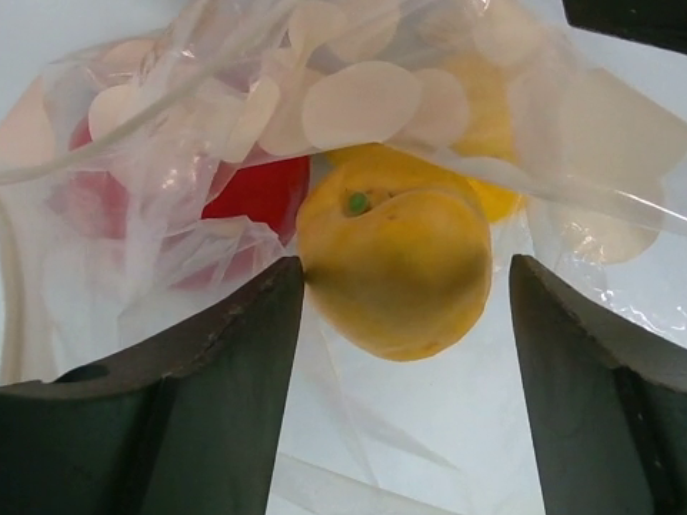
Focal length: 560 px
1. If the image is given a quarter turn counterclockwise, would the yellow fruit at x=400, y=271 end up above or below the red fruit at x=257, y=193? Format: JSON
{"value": "above"}
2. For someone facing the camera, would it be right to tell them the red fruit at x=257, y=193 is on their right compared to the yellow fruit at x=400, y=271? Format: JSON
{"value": "yes"}
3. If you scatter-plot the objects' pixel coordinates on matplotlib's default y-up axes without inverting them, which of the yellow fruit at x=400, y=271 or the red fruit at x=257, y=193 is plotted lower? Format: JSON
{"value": "the red fruit"}
